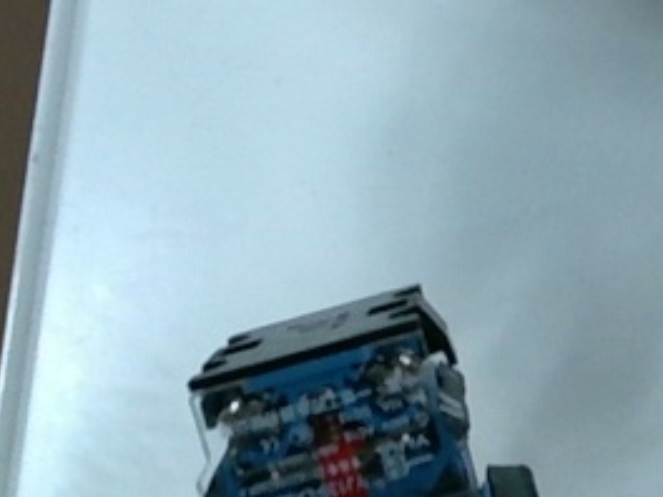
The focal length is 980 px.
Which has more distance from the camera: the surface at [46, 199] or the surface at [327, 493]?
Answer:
The surface at [46, 199].
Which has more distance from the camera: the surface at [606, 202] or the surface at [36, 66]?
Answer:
The surface at [36, 66].
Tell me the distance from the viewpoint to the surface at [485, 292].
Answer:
9.2 inches.
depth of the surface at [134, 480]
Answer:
9.3 inches.
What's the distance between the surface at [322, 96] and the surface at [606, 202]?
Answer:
2.8 inches.
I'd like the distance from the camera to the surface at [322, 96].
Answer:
8.6 inches.
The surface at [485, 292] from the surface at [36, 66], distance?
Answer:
10.7 inches.
